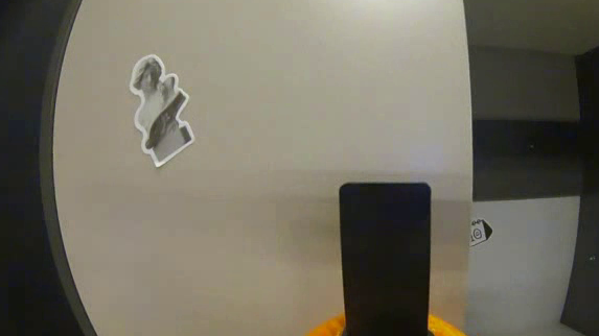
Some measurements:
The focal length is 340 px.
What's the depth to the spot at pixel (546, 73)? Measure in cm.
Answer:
34 cm
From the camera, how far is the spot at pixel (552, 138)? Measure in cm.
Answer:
34 cm
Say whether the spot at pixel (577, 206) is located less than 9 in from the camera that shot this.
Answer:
Nope
